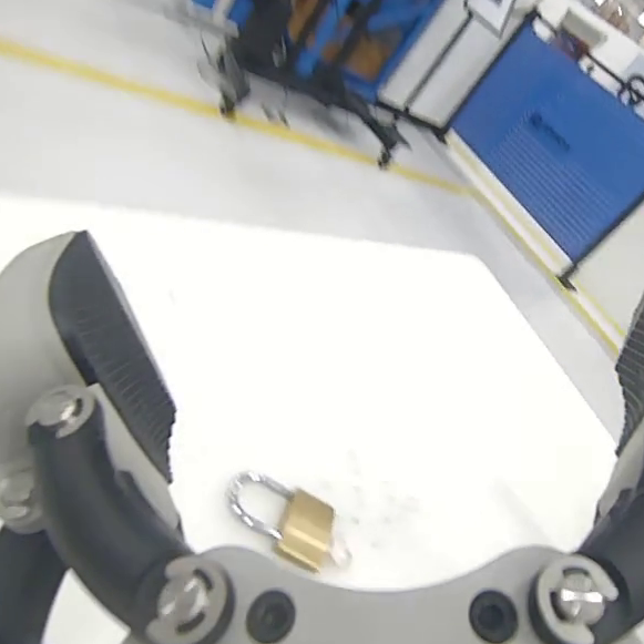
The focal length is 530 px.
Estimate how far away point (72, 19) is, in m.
2.173
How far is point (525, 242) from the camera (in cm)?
369.6
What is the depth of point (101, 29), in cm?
226.4
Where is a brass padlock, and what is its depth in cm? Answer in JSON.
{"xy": [304, 537], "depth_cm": 34.4}
